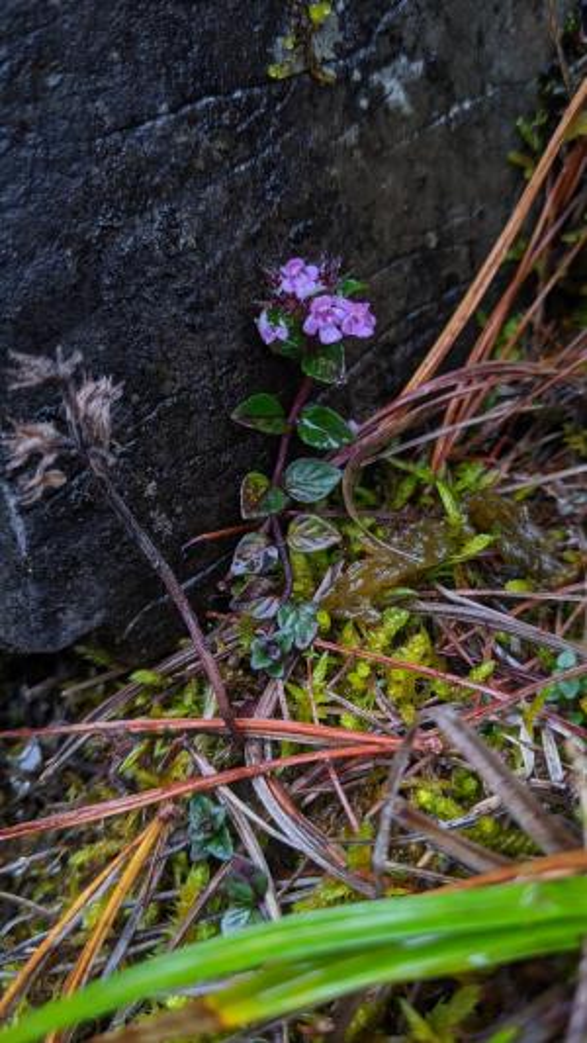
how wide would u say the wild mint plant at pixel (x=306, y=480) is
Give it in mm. The wild mint plant at pixel (x=306, y=480): about 18mm.
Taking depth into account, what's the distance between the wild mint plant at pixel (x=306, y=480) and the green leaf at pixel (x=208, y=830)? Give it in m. Approximately 0.061m.
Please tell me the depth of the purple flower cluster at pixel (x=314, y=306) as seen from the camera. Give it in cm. It's 22.7cm away.
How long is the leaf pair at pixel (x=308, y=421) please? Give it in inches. Roughly 0.8in at its longest.
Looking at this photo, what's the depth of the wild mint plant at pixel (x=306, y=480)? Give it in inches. Close to 9.4in.
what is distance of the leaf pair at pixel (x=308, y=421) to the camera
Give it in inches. Around 9.4in.
